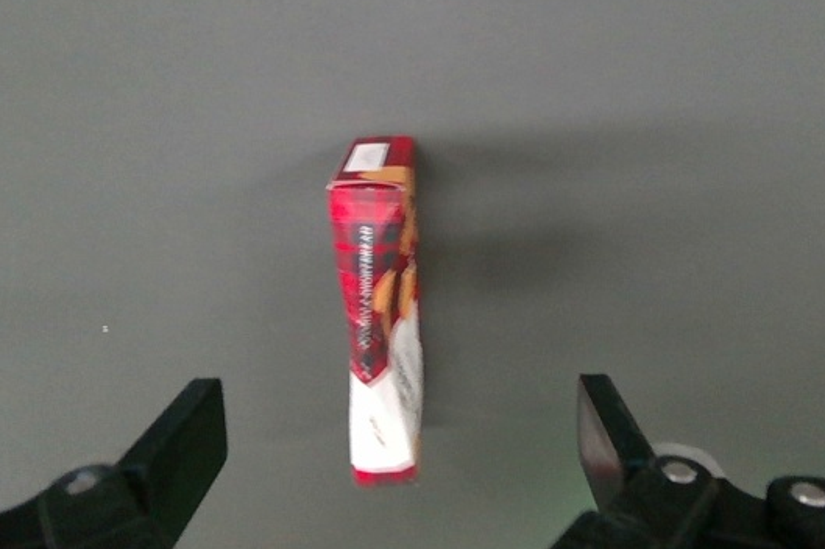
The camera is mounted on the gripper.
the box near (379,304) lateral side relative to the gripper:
Left
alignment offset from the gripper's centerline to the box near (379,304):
22 millimetres left, then 46 millimetres down
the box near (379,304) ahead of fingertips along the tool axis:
182 millimetres
